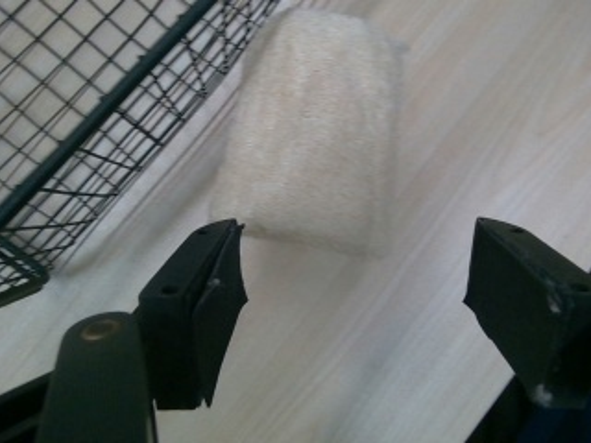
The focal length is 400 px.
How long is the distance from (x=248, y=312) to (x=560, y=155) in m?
0.18

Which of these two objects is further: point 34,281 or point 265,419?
point 265,419

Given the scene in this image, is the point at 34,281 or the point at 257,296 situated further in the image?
the point at 257,296

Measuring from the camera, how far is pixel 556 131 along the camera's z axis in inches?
7.80

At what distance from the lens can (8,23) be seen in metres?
0.16

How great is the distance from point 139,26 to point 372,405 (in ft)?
0.66

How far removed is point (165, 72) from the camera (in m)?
0.17

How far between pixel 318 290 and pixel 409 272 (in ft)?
0.15

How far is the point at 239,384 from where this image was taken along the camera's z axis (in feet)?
0.60

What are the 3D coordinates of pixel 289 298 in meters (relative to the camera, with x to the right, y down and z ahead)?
(-0.003, 0.035, 0.185)

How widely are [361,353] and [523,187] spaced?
11.7 cm

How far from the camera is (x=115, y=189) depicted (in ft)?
0.55

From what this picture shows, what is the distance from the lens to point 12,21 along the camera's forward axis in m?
0.16

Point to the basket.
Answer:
[65,139]

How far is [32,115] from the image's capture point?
166 mm

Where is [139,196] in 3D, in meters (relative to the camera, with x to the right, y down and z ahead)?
(-0.066, -0.011, 0.174)

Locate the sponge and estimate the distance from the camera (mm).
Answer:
(314, 130), 122 mm

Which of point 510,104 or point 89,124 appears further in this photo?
point 510,104

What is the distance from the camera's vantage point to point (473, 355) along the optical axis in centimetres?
19.8
